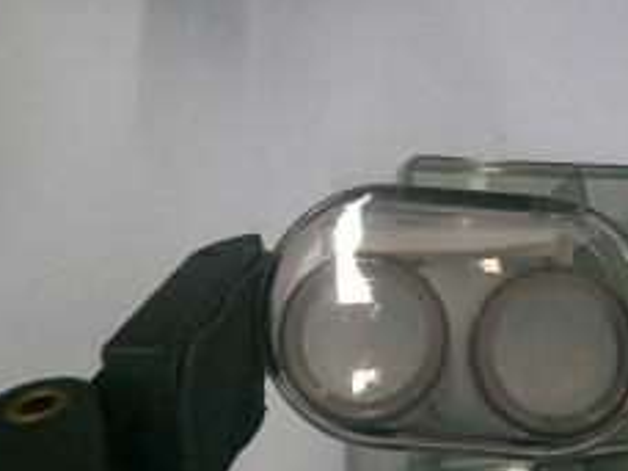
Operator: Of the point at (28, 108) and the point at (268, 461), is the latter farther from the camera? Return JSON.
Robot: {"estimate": false}
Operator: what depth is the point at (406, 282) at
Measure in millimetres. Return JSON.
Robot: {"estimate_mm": 84}
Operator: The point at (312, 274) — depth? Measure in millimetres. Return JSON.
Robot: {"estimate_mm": 85}
